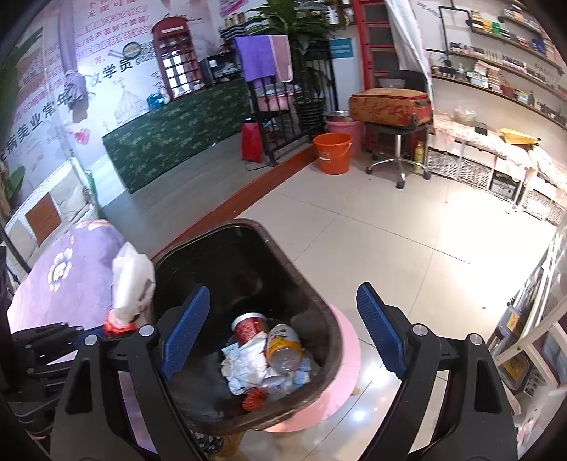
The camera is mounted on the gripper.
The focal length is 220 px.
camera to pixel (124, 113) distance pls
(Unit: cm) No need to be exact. 188 centimetres or so.
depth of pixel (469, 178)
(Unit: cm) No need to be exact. Around 121 centimetres.
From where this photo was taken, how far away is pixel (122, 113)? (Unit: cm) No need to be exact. Somewhere near 186 centimetres.
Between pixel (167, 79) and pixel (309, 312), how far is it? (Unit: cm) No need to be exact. The distance is about 316 centimetres.
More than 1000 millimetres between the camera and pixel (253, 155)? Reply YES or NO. YES
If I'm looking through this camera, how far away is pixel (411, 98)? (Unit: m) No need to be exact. 0.96 metres.
